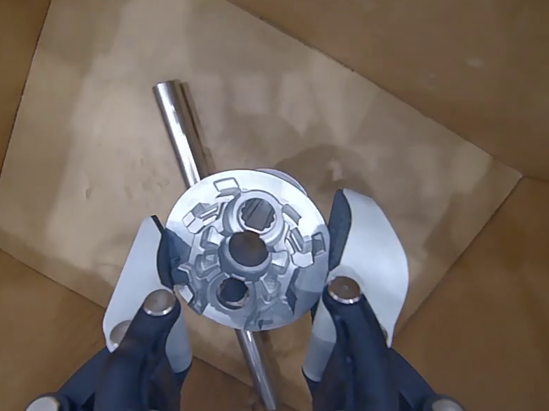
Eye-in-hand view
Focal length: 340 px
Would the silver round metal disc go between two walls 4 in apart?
yes

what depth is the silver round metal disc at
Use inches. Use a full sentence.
From the viewpoint of this photo, the silver round metal disc is 4.1 in away.

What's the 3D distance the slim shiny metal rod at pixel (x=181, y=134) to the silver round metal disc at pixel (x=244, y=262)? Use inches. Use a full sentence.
From the slim shiny metal rod to the silver round metal disc it is 4.3 in.

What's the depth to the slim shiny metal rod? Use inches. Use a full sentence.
The range from the camera to the slim shiny metal rod is 7.4 in.

